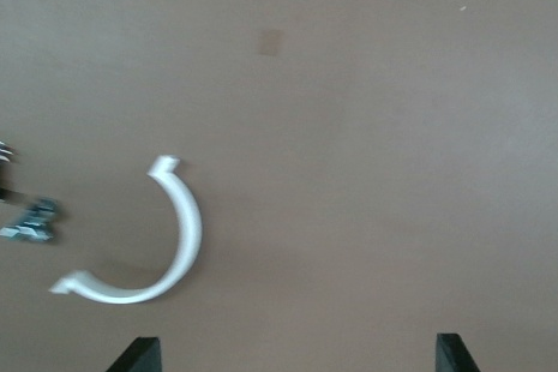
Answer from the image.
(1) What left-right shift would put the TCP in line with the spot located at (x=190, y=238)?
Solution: My estimate is 14.5 centimetres to the left.
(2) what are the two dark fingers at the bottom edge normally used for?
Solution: they're used for grabbing and picking things up.
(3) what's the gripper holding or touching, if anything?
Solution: nothing that i can see
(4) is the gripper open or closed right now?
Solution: it's open, with its two fingers wide apart.
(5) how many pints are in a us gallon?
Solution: there are 8 pints in a us gallon.
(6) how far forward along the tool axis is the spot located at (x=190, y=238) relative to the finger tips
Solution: The spot located at (x=190, y=238): 34.7 centimetres.
